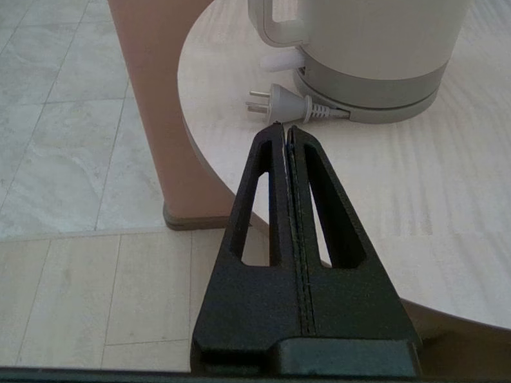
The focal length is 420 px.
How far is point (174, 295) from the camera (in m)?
1.03
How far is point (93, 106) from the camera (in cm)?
146.4
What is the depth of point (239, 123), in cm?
38.1
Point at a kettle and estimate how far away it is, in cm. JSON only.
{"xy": [389, 6], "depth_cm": 30.4}
